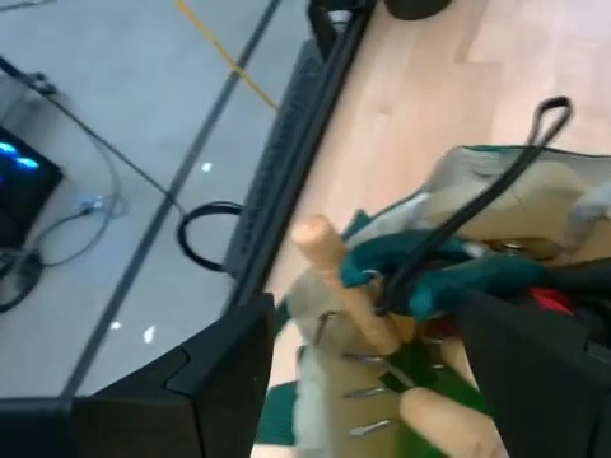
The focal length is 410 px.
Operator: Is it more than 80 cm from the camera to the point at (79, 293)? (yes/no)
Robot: yes
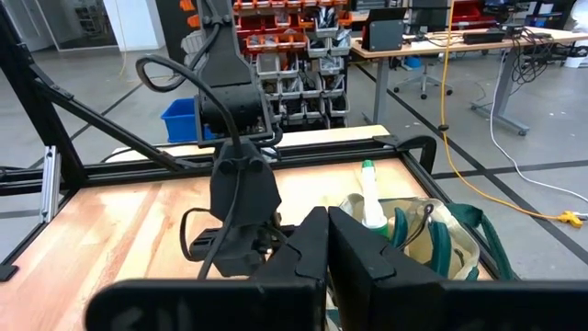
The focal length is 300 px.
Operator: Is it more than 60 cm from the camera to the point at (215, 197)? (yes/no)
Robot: no
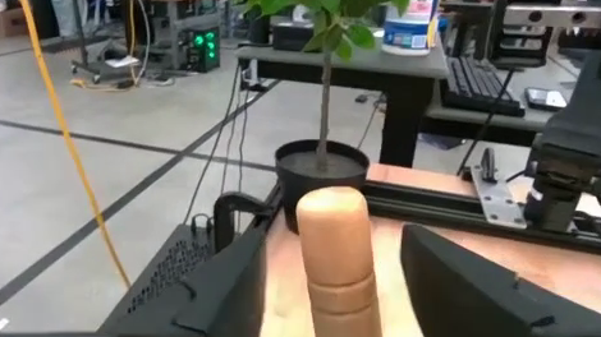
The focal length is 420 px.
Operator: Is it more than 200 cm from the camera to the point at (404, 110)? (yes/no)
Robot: no
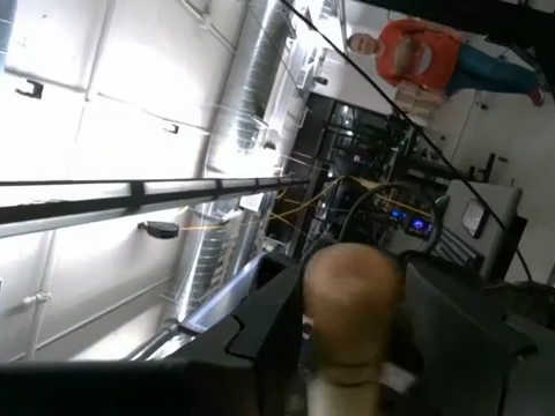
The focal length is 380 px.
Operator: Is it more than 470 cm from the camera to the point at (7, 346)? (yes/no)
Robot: no
